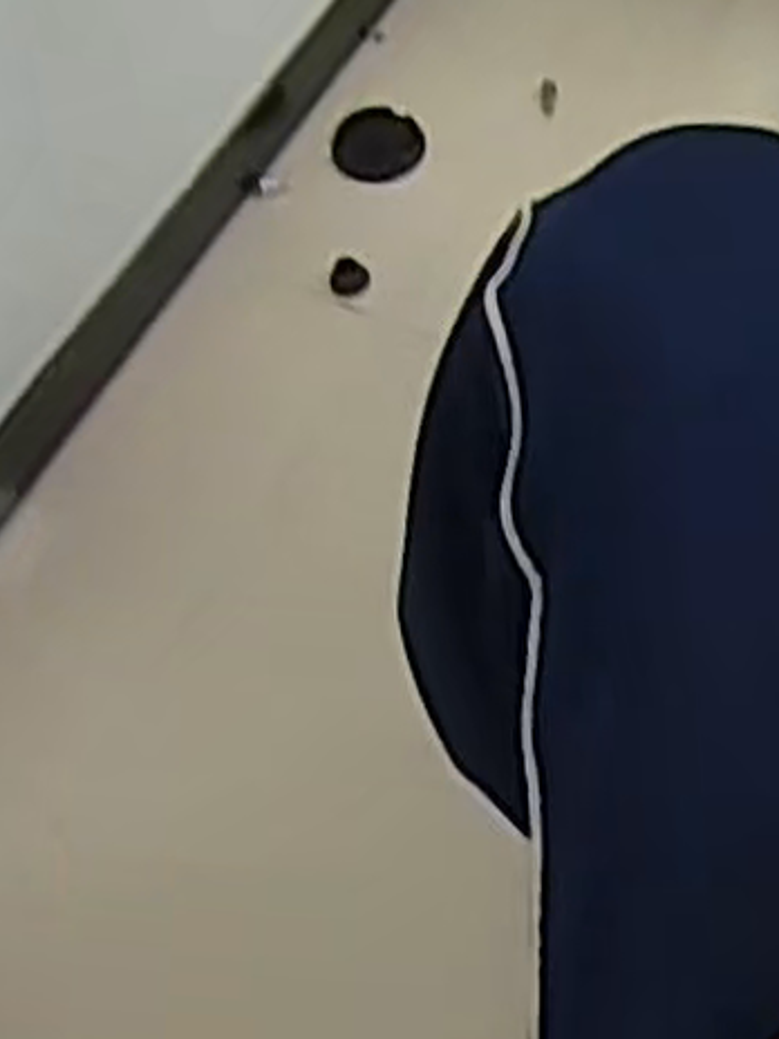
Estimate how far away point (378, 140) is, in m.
1.005
